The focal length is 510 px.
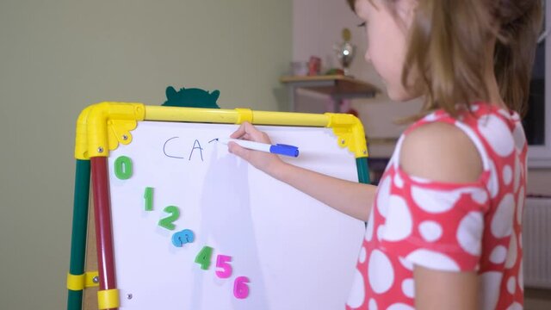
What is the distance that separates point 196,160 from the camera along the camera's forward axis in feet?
3.23

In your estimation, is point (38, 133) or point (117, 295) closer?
point (117, 295)

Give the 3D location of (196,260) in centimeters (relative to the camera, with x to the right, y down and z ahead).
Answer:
(-15, 20, 95)

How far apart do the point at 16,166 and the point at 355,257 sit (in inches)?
39.2

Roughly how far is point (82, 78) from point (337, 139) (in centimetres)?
90

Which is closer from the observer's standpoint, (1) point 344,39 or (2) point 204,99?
(2) point 204,99

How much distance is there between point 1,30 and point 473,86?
4.37ft

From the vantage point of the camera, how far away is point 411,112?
3158 millimetres

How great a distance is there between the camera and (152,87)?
1.87 metres

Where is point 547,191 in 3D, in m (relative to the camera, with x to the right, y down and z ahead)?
(1.59, 0.21, 2.95)

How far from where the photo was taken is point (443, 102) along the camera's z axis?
53 cm

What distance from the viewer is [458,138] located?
0.51 m

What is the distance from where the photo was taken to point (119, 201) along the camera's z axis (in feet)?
2.97

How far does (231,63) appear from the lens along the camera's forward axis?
2238 mm

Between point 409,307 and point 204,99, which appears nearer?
point 409,307

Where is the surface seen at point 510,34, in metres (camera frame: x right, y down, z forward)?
(0.29, -0.15, 0.63)

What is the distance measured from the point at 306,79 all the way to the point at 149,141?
167 cm

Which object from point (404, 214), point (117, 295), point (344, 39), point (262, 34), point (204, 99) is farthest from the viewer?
point (344, 39)

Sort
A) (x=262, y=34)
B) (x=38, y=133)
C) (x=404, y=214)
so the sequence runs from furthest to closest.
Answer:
(x=262, y=34)
(x=38, y=133)
(x=404, y=214)

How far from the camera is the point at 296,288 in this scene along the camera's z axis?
1056mm

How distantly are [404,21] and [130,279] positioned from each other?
62 centimetres

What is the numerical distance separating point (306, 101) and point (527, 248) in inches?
58.3

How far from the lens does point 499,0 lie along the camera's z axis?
577 mm
